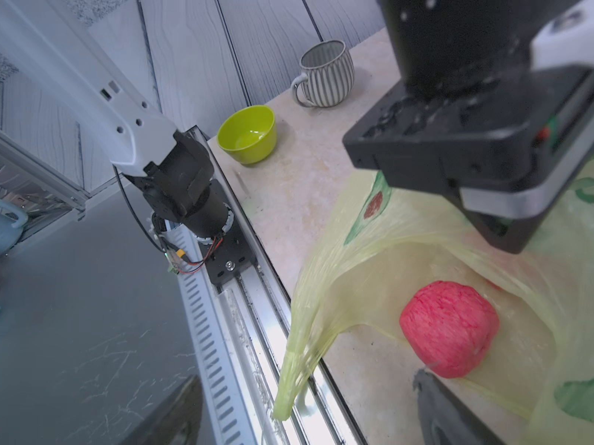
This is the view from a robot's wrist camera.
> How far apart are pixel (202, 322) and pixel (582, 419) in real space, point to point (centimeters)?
Roughly 33.9 cm
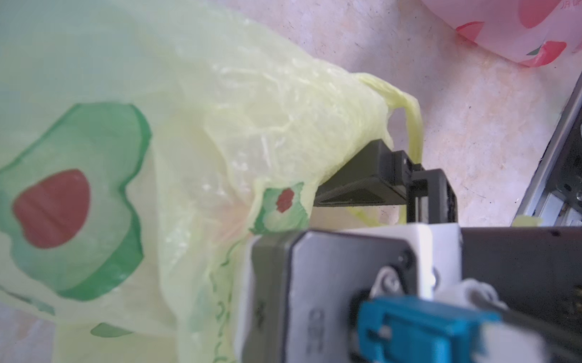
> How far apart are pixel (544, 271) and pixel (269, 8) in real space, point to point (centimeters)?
Roughly 33.4 cm
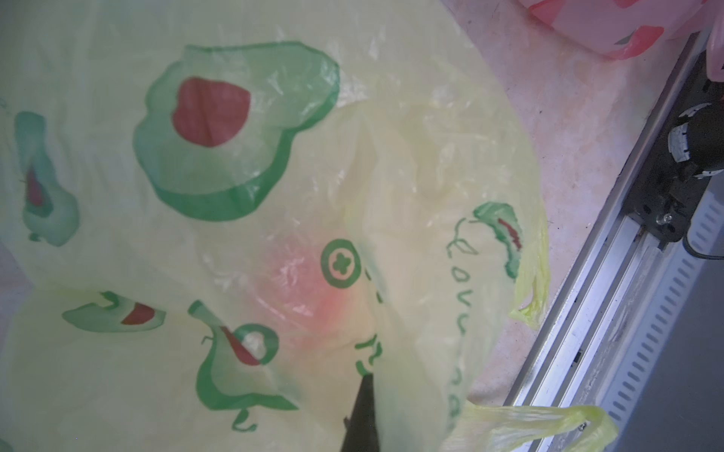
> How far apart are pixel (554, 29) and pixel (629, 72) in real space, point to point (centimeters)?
Roughly 9.7 cm
